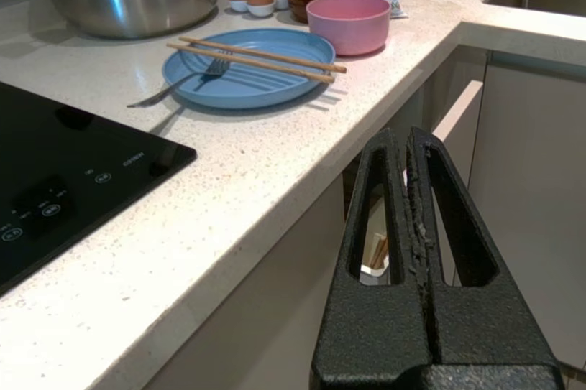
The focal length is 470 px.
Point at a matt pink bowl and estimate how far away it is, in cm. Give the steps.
Position in the image: (349, 21)
Edge pixels: (309, 25), (388, 25)
Size in the image = 388 − 309 = 79 px
Real size ≈ 10.4 cm
Depth = focal length × real size ÷ size in the image = 470 × 10.4 ÷ 79 = 61.9 cm
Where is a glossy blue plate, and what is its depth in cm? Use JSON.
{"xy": [224, 93], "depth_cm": 53.1}
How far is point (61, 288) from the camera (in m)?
0.312
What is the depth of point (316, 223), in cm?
51.4
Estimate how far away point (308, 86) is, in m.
0.521
